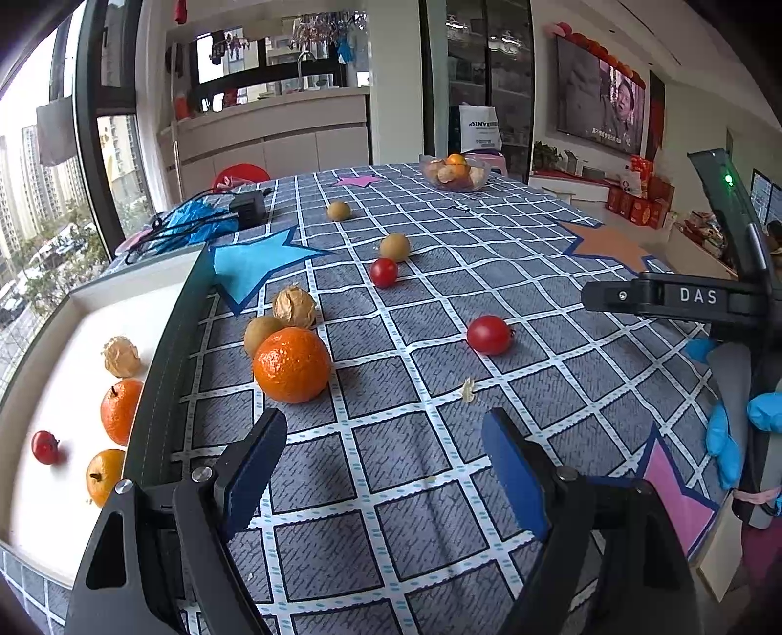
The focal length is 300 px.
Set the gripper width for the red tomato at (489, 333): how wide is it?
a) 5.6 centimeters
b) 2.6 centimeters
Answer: b) 2.6 centimeters
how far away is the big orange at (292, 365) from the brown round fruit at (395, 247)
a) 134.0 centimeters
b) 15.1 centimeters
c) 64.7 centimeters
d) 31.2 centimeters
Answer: b) 15.1 centimeters
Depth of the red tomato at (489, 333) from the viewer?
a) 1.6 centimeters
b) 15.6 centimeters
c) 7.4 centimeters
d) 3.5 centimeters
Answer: b) 15.6 centimeters
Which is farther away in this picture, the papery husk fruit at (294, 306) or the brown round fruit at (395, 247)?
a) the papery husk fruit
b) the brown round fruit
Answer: b) the brown round fruit
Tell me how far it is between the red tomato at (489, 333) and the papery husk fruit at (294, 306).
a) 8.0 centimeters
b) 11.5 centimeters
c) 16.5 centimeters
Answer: b) 11.5 centimeters
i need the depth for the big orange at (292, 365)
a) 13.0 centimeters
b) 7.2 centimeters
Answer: a) 13.0 centimeters
